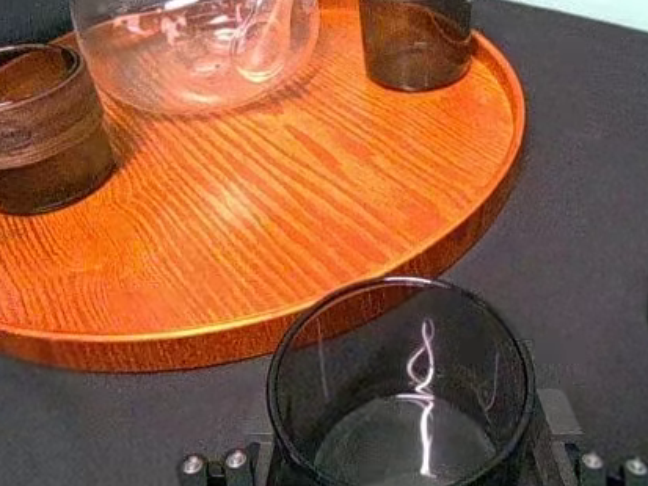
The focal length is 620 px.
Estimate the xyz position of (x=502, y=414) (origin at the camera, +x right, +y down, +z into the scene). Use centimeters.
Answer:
(5.3, 5.0, 17.8)

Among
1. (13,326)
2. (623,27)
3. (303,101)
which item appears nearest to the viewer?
(13,326)

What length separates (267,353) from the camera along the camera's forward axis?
233 mm

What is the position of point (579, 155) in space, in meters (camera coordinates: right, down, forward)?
(0.130, -0.044, 0.302)

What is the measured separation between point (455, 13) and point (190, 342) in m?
0.230

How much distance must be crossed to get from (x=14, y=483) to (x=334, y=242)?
14.4 cm

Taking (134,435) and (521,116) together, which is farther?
(521,116)

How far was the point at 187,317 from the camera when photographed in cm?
25.0

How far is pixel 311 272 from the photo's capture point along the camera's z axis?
261mm

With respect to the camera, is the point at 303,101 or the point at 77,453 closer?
the point at 77,453

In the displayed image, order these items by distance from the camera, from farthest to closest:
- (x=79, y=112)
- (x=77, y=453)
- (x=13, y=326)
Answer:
(x=79, y=112) > (x=13, y=326) > (x=77, y=453)

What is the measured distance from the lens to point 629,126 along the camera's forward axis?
0.317 m

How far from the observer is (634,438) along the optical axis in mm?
189

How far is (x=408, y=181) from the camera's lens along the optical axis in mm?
299

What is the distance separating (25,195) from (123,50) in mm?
94

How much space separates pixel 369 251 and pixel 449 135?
0.096m

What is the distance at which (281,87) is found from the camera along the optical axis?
0.384 metres

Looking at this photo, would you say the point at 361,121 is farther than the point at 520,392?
Yes

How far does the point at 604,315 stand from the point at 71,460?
19.4 cm

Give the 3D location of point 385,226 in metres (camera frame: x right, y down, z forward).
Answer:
(0.028, -0.007, 0.277)

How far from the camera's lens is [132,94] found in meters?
0.355

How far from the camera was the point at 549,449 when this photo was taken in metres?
0.156

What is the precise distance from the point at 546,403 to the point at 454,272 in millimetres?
97
